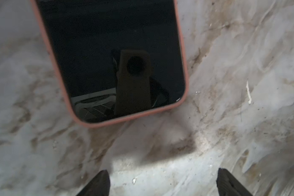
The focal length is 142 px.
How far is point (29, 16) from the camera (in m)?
0.078
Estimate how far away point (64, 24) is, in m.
0.074
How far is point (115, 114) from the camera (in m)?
0.087
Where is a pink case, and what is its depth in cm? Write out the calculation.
Pixel: (107, 41)
Edge pixels: (48, 47), (179, 29)
Apparent span = √((179 − 48)² + (47 − 29)²) = 132 px
True span ≈ 7.2 cm
Depth = focal length × true span ÷ apparent span = 142 × 7.2 ÷ 132 = 7.7 cm
